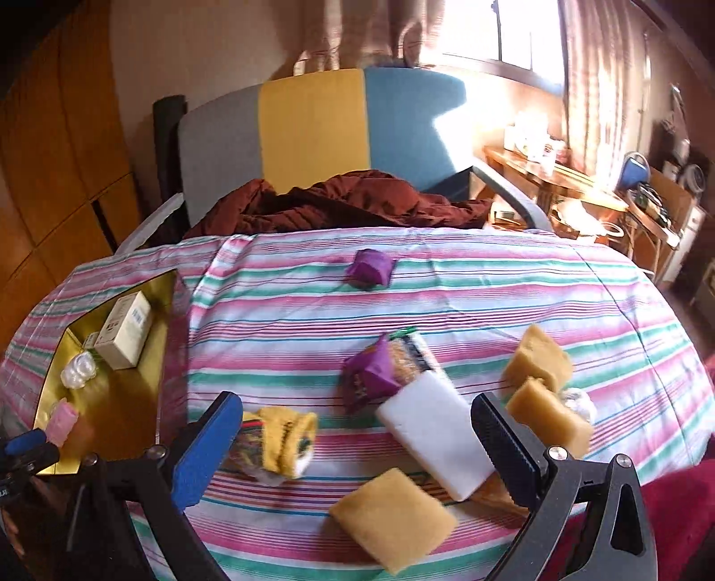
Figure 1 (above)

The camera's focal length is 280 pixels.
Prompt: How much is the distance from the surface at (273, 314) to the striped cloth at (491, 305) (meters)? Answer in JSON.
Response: {"answer_m": 0.271}

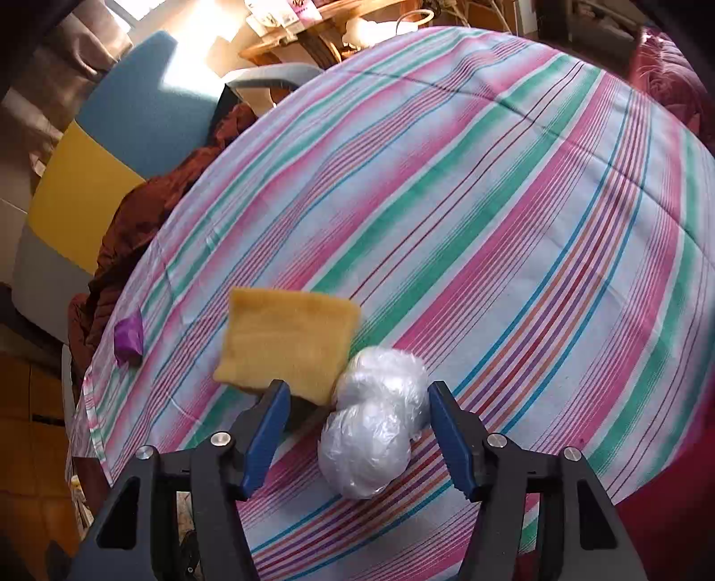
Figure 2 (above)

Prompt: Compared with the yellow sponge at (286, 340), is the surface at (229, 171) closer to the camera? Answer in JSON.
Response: {"answer": false}

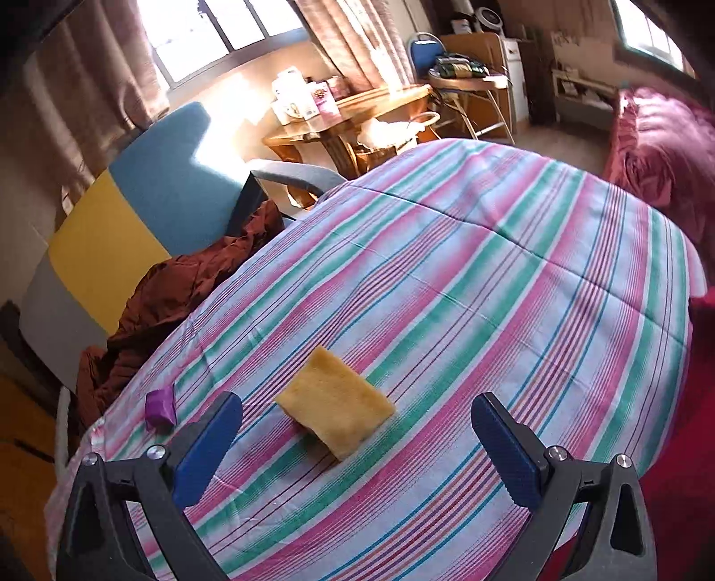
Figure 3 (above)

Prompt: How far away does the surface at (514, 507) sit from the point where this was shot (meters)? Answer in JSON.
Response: {"answer_m": 0.119}

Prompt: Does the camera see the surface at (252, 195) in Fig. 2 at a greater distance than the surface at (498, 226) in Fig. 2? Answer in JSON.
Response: {"answer": true}

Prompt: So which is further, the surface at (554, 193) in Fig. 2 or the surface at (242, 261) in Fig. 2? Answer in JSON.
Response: {"answer": "surface at (242, 261) in Fig. 2"}

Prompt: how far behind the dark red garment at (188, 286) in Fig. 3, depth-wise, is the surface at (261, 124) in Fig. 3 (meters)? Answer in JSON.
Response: {"answer_m": 0.483}

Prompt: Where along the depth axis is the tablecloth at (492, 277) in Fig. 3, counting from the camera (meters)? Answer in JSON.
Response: {"answer_m": 0.228}

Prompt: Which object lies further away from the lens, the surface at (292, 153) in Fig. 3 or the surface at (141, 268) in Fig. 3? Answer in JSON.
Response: {"answer": "surface at (292, 153) in Fig. 3"}

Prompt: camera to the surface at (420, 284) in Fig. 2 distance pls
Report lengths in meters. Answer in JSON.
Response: {"answer_m": 0.143}

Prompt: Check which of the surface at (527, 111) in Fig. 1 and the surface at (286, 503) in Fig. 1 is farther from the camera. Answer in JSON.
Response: {"answer": "surface at (527, 111) in Fig. 1"}

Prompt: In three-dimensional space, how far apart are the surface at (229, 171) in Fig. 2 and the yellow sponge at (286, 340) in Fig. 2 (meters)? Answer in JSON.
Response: {"answer_m": 0.243}

